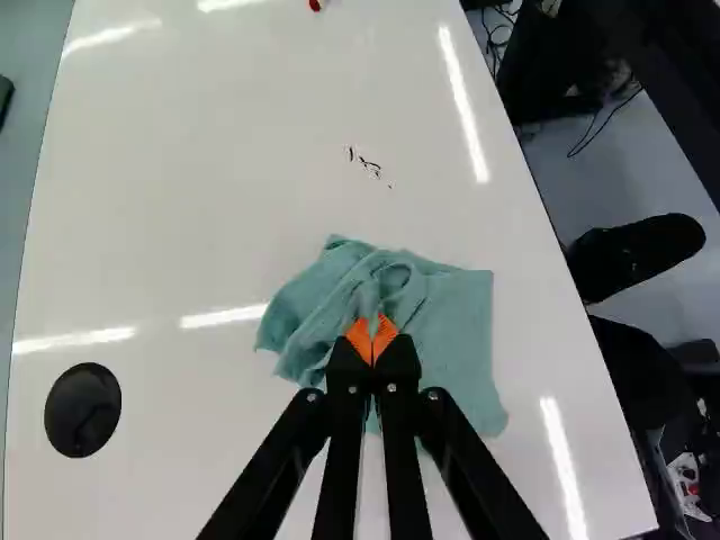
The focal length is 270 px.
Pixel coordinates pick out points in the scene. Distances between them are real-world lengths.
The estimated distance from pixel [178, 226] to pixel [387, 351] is 28.1 cm.
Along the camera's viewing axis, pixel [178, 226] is 29.0 cm out.
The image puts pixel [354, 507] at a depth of 8.3 cm.
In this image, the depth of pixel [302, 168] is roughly 30.5 cm.
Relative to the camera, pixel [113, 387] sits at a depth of 24.5 cm.
